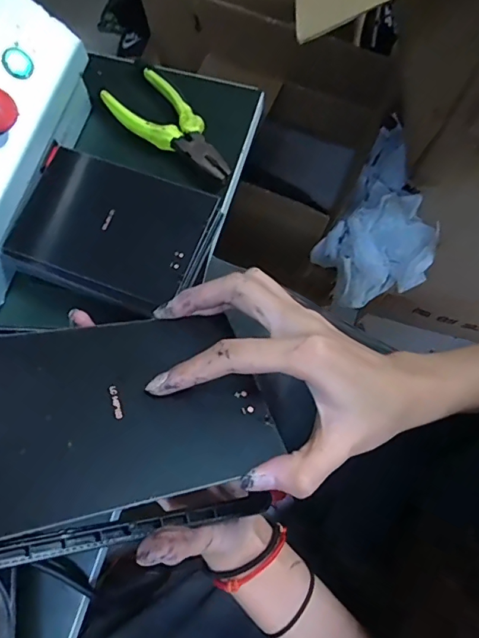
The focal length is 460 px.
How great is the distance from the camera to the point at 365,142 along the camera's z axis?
0.933 meters

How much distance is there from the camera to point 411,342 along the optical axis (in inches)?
46.40

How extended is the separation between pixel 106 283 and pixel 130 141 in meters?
0.166

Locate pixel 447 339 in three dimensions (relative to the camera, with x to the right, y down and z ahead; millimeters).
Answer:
(522, 53, 1174)

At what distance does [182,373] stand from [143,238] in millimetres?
171

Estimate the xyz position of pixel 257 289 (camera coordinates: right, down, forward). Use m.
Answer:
(0.010, -0.017, 0.261)

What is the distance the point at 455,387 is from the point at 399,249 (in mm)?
361

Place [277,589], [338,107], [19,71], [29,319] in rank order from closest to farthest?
1. [277,589]
2. [19,71]
3. [29,319]
4. [338,107]

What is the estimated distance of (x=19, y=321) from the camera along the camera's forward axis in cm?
38.3

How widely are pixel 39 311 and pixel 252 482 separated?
0.261 metres

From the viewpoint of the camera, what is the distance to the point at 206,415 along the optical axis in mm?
242

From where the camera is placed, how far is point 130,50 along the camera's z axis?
1366 millimetres

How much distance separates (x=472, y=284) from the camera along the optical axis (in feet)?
2.622

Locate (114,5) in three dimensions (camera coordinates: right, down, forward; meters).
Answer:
(-0.358, -0.893, 1.332)

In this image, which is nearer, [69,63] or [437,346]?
[69,63]

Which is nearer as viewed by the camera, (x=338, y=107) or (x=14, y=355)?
(x=14, y=355)

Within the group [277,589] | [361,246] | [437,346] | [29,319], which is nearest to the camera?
[277,589]

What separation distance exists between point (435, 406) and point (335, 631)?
0.549 ft

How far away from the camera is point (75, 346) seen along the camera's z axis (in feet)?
0.792

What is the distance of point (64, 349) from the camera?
0.238m

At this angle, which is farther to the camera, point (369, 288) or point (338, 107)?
point (338, 107)

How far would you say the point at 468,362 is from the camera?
1.032ft

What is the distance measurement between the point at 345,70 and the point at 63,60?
53.2 centimetres
